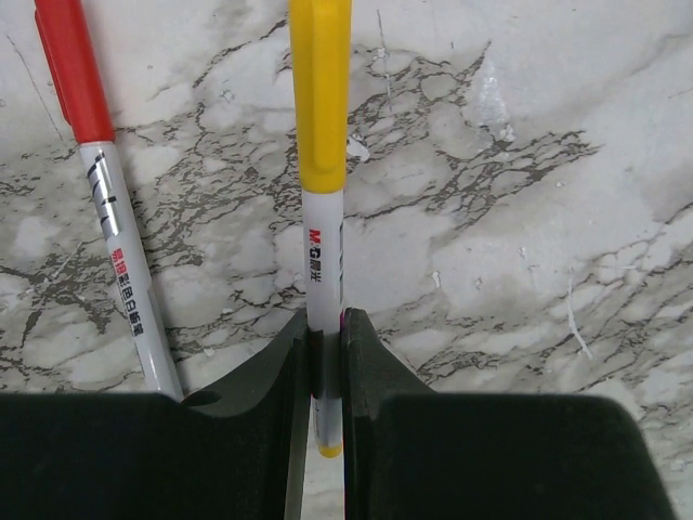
camera to the pen @ <322, 255> distance pls
(A) 10.6 centimetres
(B) 15.6 centimetres
=> A
What is the distance between the camera and the yellow cap @ <319, 98>?
(A) 2.1 centimetres
(B) 5.3 centimetres
(C) 3.3 centimetres
(D) 8.4 centimetres
=> D
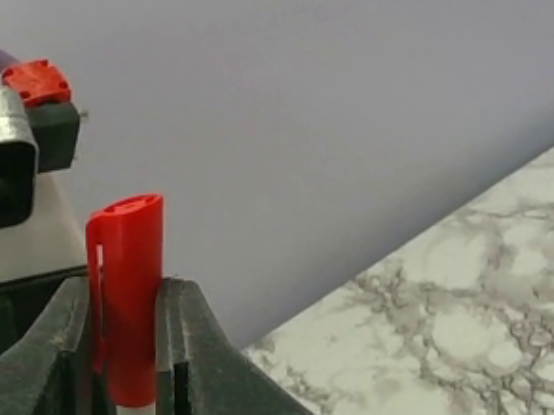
camera to the spot at pixel <266, 72> distance pls
(A) 77.5 centimetres
(B) 41.7 centimetres
(C) 22.4 centimetres
=> A
What is the distance between the camera and the red cap @ <124, 285>?
(A) 13.8 centimetres
(B) 6.4 centimetres
=> A
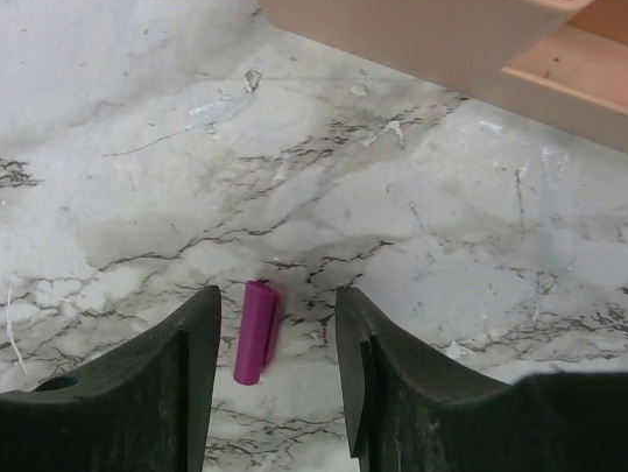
camera to the spot at pixel <177, 231> distance pls
(A) 18.8 centimetres
(B) 40.5 centimetres
=> A
What is the distance between the camera and the magenta cap @ <258, 331>?
(A) 11.2 centimetres
(B) 29.4 centimetres
(C) 18.1 centimetres
=> C
